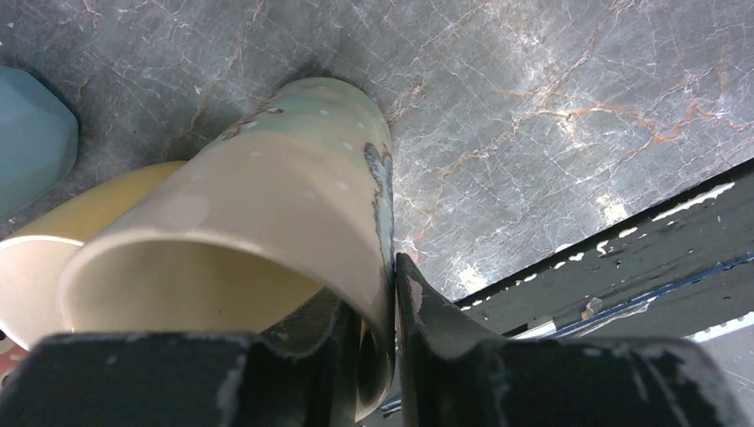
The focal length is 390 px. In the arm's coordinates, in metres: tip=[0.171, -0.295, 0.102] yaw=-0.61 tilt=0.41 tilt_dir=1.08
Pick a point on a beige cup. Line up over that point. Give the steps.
Beige cup: at (37, 249)
Spot straight below the gripper: (377, 262)
Error right in the image: about -0.135 m
Error up in the image: about 0.005 m
Image right, in the arm's axes = (cos(yaw), sin(yaw)) = (cos(-0.61), sin(-0.61)) = (0.820, -0.573)
Image up, in the arm's axes = (-sin(yaw), cos(yaw)) = (0.573, 0.820)
Move = error right * image right + error up * image up = -0.135 * (0.820, -0.573) + 0.005 * (0.573, 0.820) = (-0.108, 0.081) m
Goal = tip + move = (0.171, -0.295) + (-0.108, 0.081) = (0.063, -0.214) m
Distance to move = sqrt((-0.108)^2 + 0.081^2) = 0.135 m
Lined up before moving (within 0.02 m)? 0.135 >= 0.02, so no
